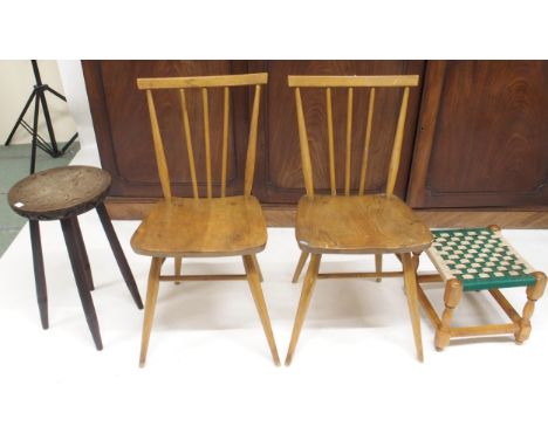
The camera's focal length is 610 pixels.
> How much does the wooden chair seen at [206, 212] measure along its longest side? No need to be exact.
0.9 m
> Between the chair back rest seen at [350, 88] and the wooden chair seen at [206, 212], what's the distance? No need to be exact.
0.6 m
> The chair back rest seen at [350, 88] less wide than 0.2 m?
no
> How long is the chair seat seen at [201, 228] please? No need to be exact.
0.4 m
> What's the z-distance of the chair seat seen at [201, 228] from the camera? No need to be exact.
1.8 m
